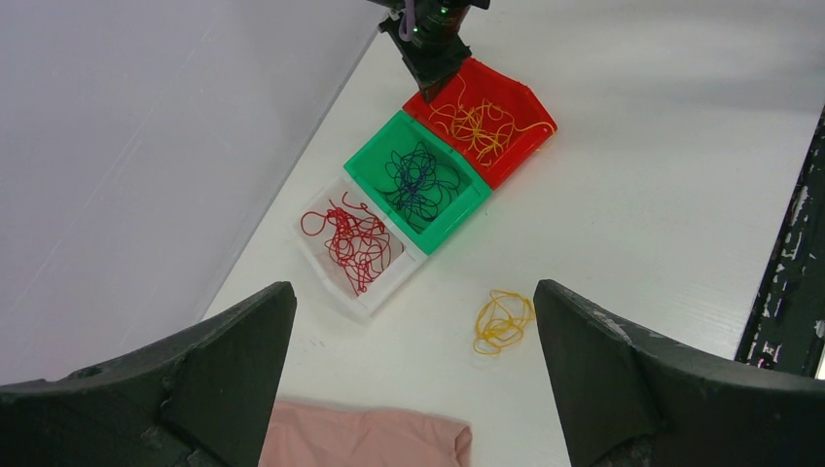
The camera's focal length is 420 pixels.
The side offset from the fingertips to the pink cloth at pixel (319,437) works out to 12.1 centimeters to the left.
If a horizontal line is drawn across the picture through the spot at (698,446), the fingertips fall above it.
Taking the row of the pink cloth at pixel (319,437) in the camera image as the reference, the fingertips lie above it.
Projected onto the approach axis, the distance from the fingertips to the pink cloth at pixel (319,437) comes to 5.5 centimeters.
